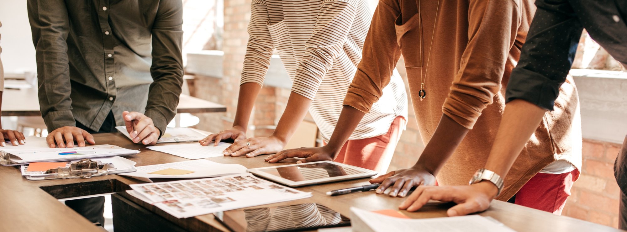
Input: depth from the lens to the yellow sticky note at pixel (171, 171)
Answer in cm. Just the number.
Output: 129
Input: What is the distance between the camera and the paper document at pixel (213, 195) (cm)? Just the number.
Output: 110
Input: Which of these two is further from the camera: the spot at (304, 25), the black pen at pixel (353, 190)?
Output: spot at (304, 25)
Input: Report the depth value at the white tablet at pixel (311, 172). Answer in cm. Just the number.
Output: 129
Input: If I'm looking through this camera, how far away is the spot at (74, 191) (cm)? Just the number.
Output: 122
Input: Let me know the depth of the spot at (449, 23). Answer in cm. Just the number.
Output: 137
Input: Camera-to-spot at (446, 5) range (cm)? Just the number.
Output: 137
